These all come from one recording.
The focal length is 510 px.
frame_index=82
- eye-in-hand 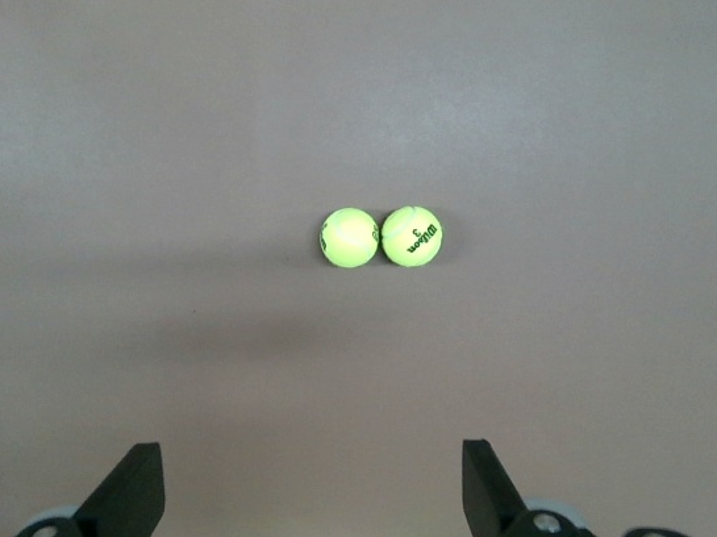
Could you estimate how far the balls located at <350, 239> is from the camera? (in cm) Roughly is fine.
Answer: ~56 cm
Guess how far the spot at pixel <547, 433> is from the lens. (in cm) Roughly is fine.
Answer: ~66 cm
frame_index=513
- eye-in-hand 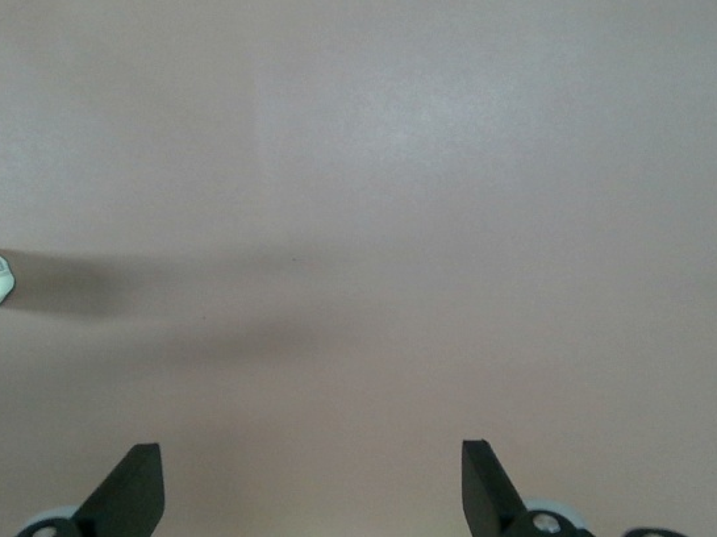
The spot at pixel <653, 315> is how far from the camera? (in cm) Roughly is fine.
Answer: ~66 cm
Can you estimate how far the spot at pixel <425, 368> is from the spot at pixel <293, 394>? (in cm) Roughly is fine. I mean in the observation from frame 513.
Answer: ~17 cm
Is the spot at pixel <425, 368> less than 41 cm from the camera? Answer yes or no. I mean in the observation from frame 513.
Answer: no
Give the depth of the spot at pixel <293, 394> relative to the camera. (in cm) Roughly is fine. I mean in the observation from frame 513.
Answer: ~66 cm
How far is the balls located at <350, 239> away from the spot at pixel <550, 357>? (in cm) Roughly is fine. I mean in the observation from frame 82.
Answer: ~30 cm
